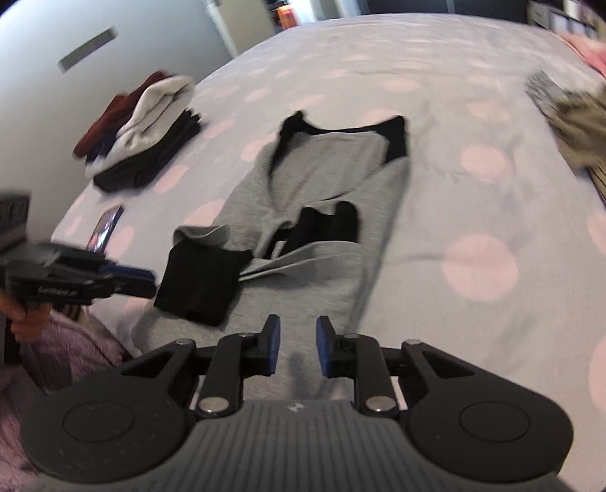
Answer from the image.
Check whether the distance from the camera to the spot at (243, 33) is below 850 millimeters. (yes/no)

No

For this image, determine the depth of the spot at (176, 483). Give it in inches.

Around 1.3 inches

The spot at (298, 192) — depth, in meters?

Around 0.327 meters

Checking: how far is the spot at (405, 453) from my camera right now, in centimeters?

Around 4.1 centimeters

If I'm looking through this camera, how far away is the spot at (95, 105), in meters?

Around 1.191 meters

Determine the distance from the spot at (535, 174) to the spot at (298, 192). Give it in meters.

Around 0.296 meters

